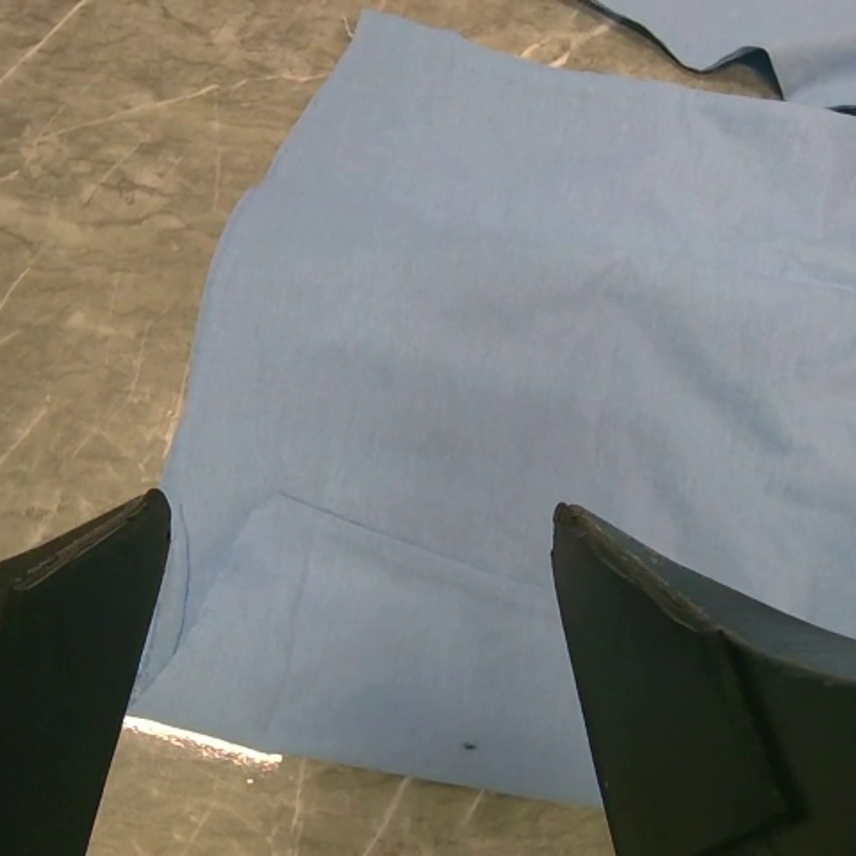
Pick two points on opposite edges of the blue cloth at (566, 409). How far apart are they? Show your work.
Physical size ≈ 34.9 cm
Edges: (487, 788), (636, 81)
Size in pixels = sqrt((636 - 487)^2 + (788 - 81)^2) = 723 px
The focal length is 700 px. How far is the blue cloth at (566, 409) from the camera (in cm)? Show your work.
Depth = focal length * physical size / size in pixels = 700 * 34.9 / 723 = 33.8 cm
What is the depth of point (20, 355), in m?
0.323
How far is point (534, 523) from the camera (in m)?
0.318
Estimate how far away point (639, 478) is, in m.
0.323
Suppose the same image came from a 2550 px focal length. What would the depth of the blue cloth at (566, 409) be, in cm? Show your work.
Depth = focal length * physical size / size in pixels = 2550 * 34.9 / 723 = 123.1 cm
